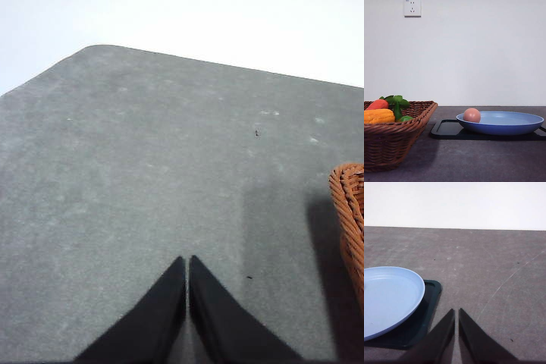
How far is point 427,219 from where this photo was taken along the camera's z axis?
71.6 cm

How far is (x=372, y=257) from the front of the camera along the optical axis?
49.4cm

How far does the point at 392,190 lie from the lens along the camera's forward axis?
0.67 meters

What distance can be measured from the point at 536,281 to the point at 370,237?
566 mm

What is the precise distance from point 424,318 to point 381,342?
71 mm

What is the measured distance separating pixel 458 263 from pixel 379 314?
23.7cm

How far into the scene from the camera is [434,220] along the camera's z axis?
71.5cm

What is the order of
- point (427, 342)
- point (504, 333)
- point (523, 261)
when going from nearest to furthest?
point (427, 342) < point (504, 333) < point (523, 261)

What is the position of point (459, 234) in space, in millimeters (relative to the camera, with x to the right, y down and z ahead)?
(18, -148, 656)

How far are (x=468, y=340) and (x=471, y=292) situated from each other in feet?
0.90

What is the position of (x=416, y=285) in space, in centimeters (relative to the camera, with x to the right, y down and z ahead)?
(-7.6, 2.6, 34.0)

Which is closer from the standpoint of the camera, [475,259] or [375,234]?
[475,259]

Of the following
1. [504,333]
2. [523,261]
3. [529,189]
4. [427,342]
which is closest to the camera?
[427,342]

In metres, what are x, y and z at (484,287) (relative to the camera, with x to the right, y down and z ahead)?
(0.062, 0.032, 0.364)

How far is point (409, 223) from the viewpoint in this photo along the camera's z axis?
0.73 metres

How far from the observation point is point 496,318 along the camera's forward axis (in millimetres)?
290

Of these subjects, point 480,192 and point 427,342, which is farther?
point 480,192

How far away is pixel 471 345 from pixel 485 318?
223 mm

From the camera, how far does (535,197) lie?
0.63 metres

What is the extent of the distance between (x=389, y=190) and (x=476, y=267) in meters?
0.50

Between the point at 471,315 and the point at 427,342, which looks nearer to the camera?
the point at 427,342

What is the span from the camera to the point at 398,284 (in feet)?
1.18

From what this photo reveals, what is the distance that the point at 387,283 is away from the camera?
14.24 inches
